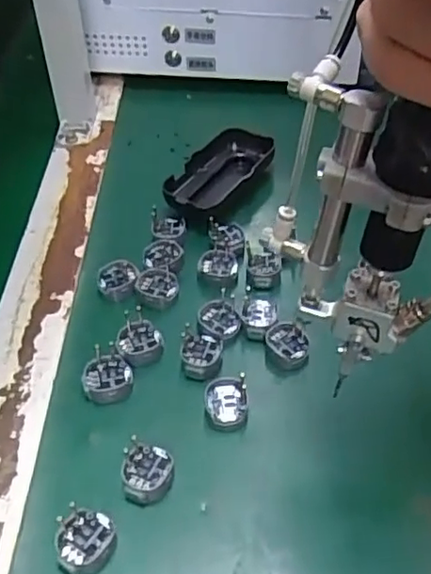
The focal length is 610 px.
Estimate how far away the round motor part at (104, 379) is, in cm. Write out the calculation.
Opposite edges: (99, 346), (99, 405)
Real size ≈ 3.6 cm
Apparent size = 405 - 346 = 59 px
Distance from the camera = focal length × real size / apparent size = 610 × 3.6 / 59 = 37.2 cm
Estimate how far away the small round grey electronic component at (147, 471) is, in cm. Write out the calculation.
Opposite edges: (136, 437), (136, 505)
Real size ≈ 3.6 cm
Apparent size = 505 - 437 = 68 px
Distance from the camera = focal length × real size / apparent size = 610 × 3.6 / 68 = 32.3 cm
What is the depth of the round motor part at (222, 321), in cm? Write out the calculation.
Opposite edges: (223, 298), (223, 344)
Real size ≈ 3.0 cm
Apparent size = 344 - 298 = 46 px
Distance from the camera = focal length × real size / apparent size = 610 × 3.0 / 46 = 39.8 cm
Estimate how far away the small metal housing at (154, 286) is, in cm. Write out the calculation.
Opposite edges: (134, 288), (179, 288)
Real size ≈ 3.1 cm
Apparent size = 179 - 134 = 45 px
Distance from the camera = focal length × real size / apparent size = 610 × 3.1 / 45 = 42.0 cm
